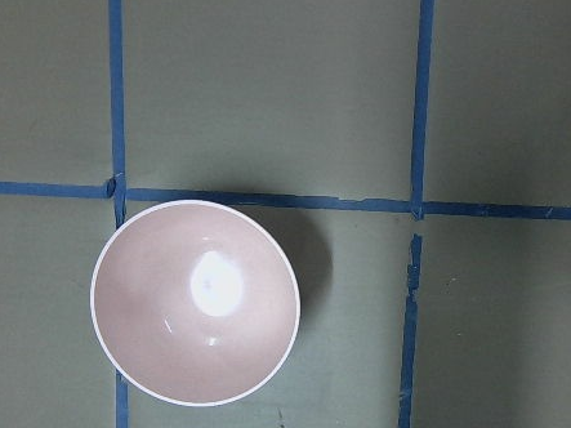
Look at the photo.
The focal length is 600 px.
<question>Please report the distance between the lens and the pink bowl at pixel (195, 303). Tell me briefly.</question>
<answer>Depth: 48.4 cm.</answer>
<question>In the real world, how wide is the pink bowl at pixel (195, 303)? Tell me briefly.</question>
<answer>About 14.6 cm across.</answer>
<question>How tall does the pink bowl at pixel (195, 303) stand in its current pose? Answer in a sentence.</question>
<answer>I'd say 7.1 cm.</answer>
